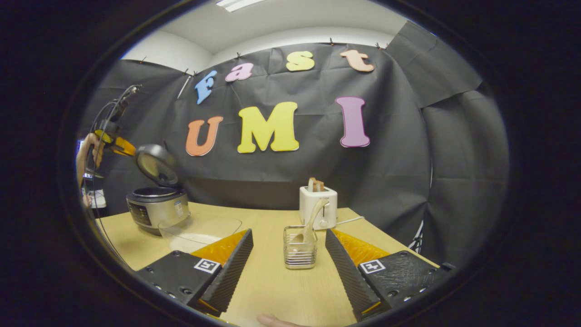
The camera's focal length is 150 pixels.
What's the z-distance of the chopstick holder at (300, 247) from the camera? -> I'd say 27.5cm.
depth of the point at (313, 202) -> I'd say 47.6cm.
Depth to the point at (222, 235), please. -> About 42.5cm.
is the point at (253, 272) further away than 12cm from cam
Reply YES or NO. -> YES
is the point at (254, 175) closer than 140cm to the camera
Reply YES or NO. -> YES
